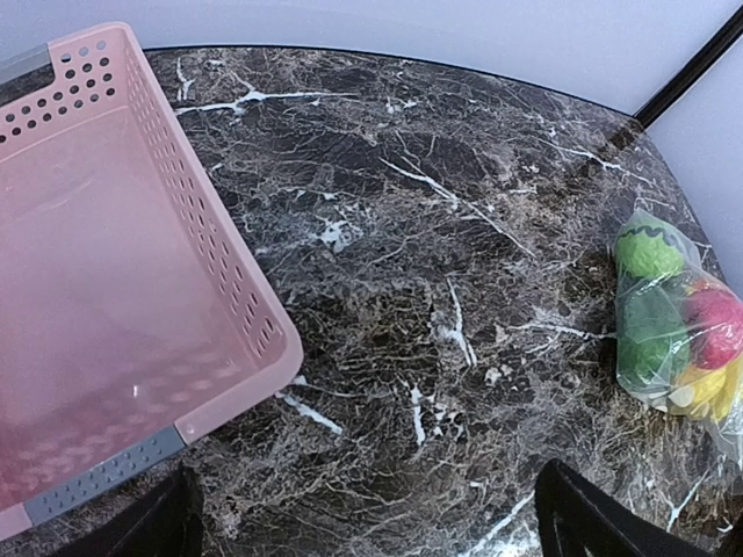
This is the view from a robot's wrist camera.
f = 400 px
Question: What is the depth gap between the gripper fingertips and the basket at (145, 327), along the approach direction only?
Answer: 128 mm

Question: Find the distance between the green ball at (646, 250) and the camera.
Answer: 325 mm

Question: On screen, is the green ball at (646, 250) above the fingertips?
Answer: yes

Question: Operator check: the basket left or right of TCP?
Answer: left

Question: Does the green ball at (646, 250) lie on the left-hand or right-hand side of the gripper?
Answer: right

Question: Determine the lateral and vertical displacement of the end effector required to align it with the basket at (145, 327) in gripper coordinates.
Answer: left by 138 mm, down by 31 mm

